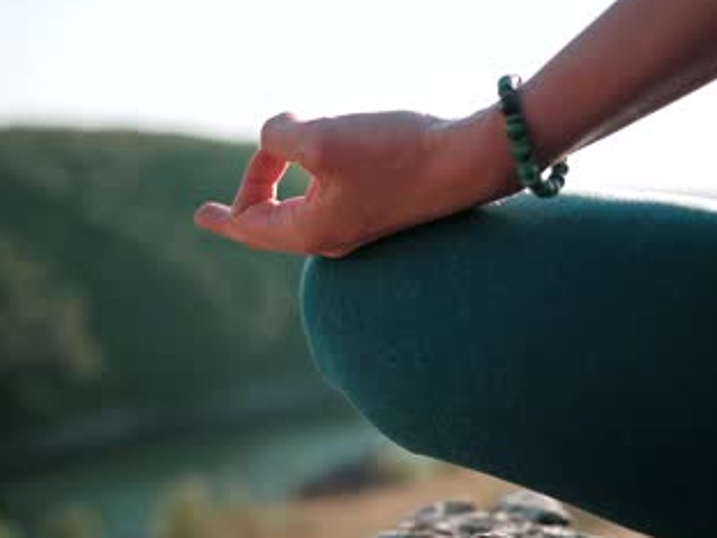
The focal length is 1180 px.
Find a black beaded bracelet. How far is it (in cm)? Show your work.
Position in the image: (526, 144)
Endpoints: (499, 79), (549, 197)
Size in the image = sqrt((549 - 499)^2 + (197 - 79)^2) = 128 px
Real size: about 6.3 cm
Distance from the camera = focal length * real size / size in the image = 1180 * 6.3 / 128 = 58.1 cm
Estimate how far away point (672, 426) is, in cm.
54.9
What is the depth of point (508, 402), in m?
0.584
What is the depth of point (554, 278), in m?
0.565
